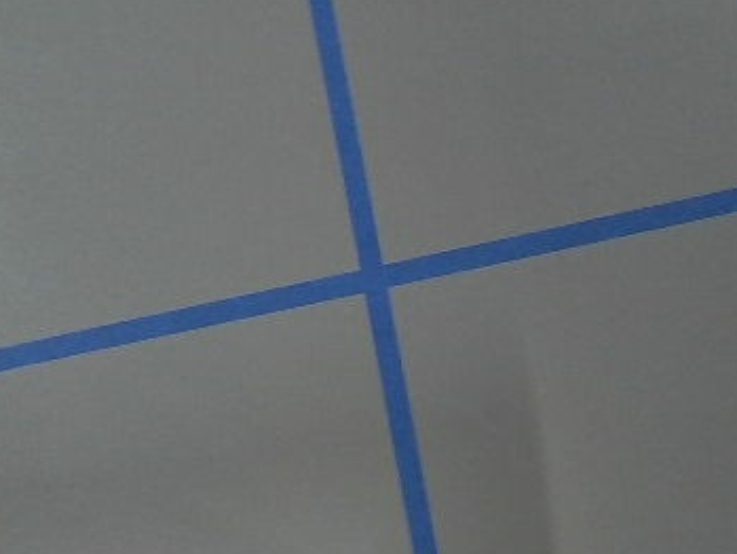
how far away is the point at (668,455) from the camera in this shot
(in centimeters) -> The point at (668,455) lies at roughly 39.3 cm from the camera.
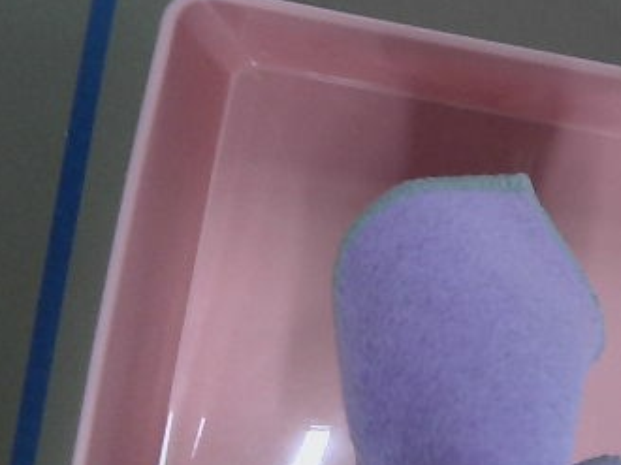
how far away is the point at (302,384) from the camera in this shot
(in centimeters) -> The point at (302,384) lies at roughly 40.5 cm from the camera.
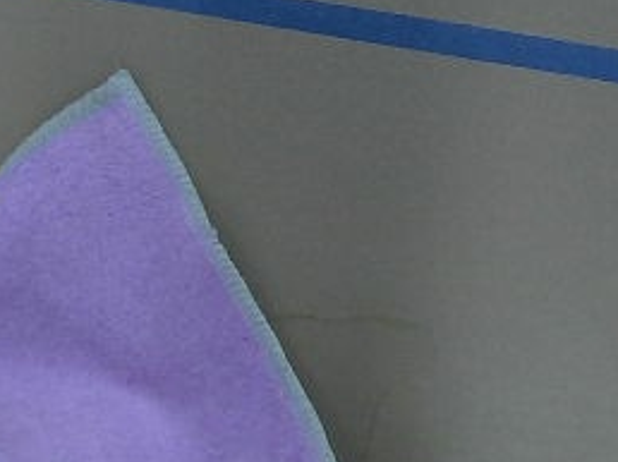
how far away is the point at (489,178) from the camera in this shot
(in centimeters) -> The point at (489,178) lies at roughly 33.9 cm from the camera.
